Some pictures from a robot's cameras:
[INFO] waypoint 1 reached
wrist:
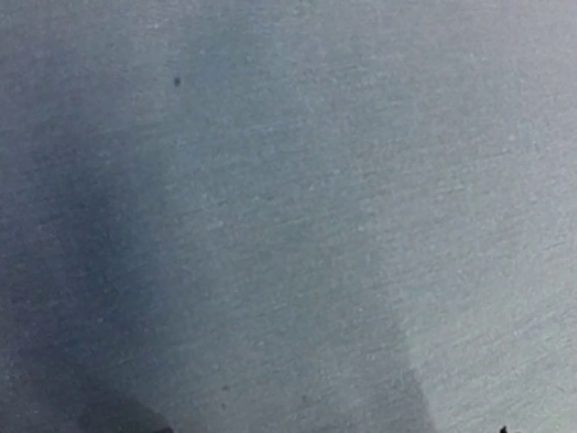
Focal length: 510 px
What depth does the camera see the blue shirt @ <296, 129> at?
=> 9.7 centimetres
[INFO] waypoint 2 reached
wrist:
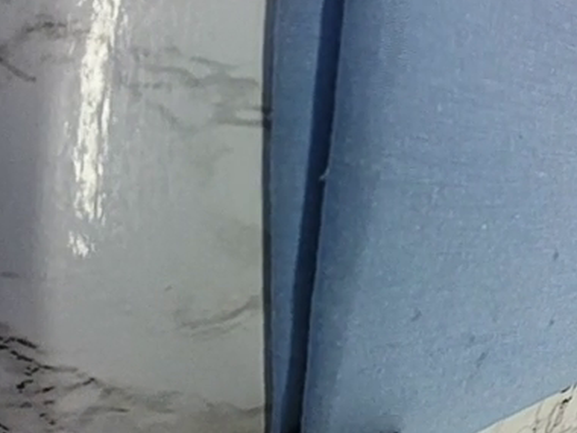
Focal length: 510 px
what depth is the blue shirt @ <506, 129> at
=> 10.0 centimetres
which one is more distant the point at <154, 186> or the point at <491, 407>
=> the point at <491, 407>
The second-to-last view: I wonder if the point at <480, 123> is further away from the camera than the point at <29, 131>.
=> yes
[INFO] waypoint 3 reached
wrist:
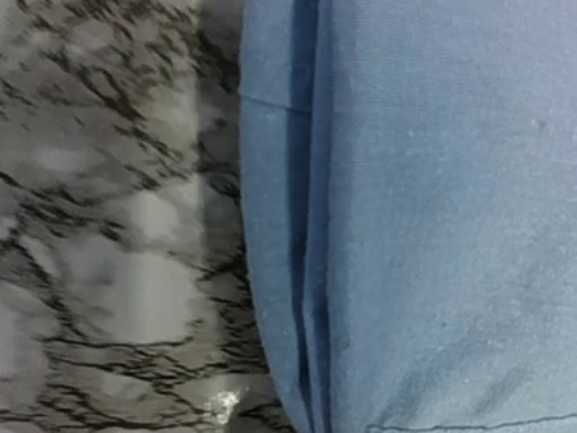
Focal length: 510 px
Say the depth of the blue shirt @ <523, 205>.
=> 11.3 centimetres
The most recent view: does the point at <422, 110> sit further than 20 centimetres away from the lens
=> no
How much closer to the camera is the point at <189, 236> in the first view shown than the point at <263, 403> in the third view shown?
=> 2.5 centimetres
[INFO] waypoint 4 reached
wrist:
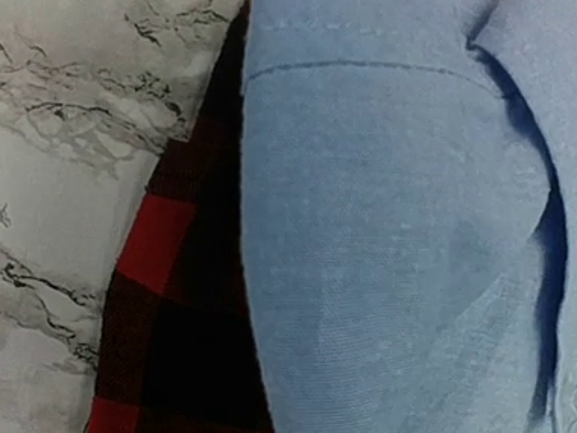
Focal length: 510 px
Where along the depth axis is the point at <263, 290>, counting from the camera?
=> 8.9 centimetres
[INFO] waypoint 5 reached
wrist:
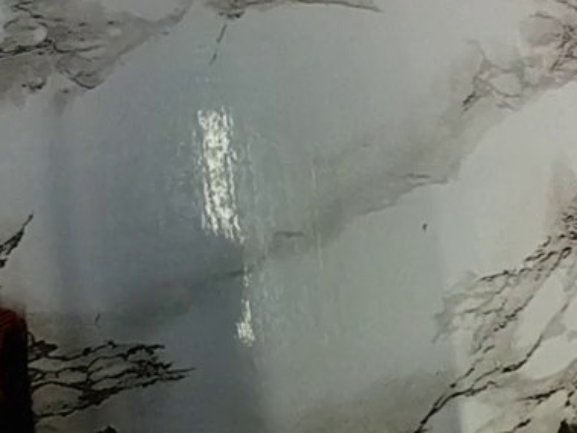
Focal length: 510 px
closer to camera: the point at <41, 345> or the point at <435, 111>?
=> the point at <41, 345>
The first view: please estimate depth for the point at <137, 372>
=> 9.2 centimetres
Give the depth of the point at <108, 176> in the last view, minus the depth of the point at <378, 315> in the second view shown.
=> 3.7 centimetres
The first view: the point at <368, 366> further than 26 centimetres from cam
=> no
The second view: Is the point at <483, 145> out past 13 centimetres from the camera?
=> no
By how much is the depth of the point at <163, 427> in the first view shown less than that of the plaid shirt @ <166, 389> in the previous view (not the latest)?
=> 4.6 centimetres
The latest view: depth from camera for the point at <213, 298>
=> 13.3 centimetres
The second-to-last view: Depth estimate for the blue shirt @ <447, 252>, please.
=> 9.7 centimetres
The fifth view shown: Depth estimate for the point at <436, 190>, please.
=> 14.6 centimetres
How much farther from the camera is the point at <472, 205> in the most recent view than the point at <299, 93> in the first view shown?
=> 5.1 centimetres
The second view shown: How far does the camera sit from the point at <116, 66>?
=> 6.7 centimetres
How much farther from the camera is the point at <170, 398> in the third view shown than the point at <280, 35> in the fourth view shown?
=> 2.1 centimetres
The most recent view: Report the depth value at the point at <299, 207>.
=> 13.9 centimetres
